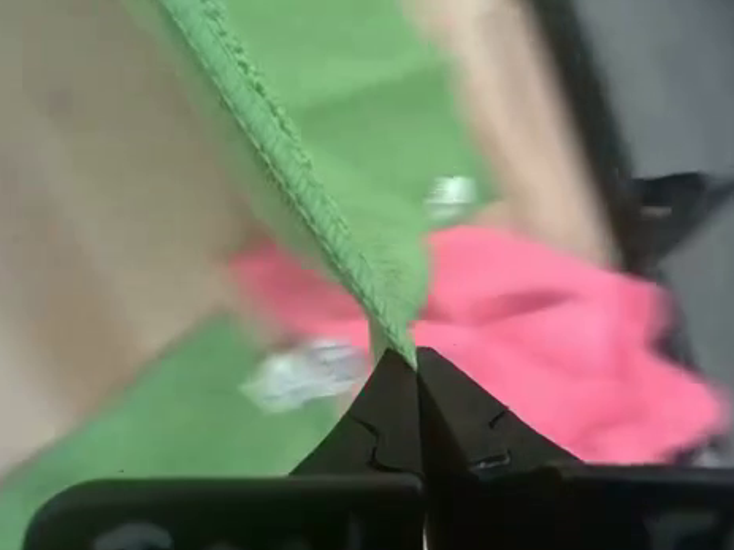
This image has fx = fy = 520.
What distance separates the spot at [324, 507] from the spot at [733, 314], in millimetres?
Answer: It's about 2733 mm.
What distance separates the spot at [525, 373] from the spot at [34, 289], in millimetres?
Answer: It's about 258 mm.
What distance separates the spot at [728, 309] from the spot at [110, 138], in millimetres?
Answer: It's about 2619 mm.
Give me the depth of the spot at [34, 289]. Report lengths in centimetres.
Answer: Roughly 19.7 cm from the viewpoint.
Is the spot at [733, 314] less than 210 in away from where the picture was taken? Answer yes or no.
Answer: Yes
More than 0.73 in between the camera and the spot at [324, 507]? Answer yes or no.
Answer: Yes
